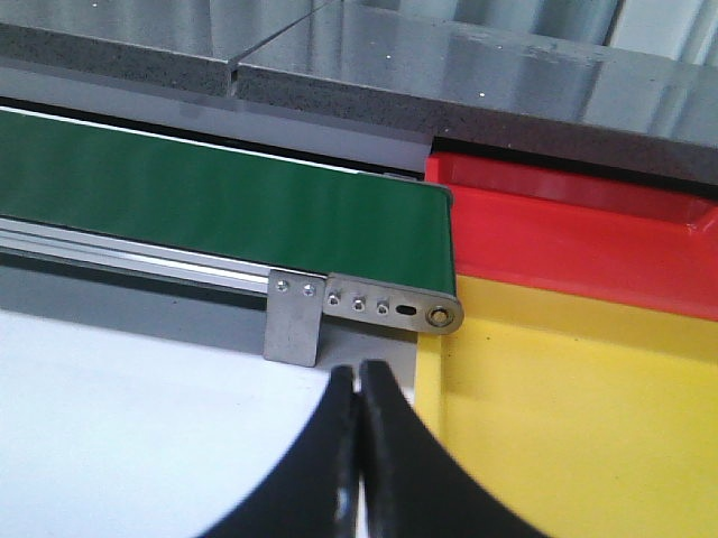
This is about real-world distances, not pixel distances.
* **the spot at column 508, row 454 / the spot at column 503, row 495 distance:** 1.1in
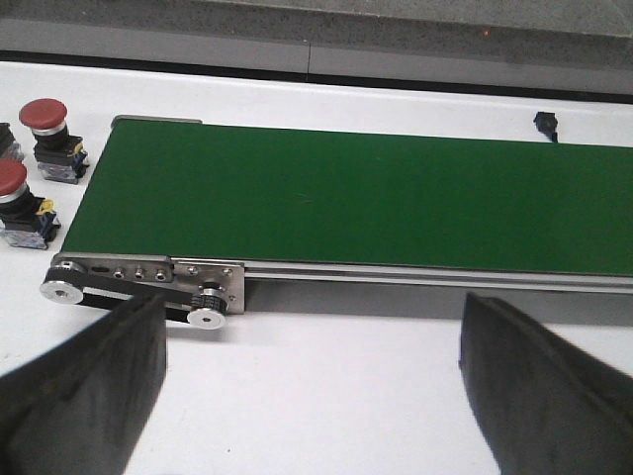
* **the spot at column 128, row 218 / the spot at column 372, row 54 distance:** 14.2in
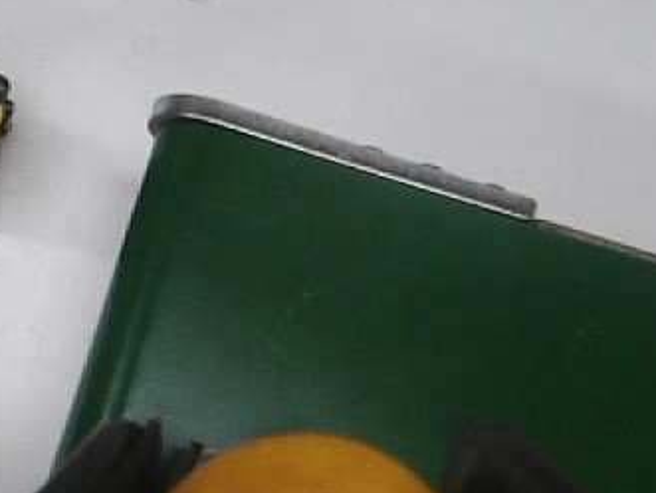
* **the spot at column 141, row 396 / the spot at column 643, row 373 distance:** 3.9in
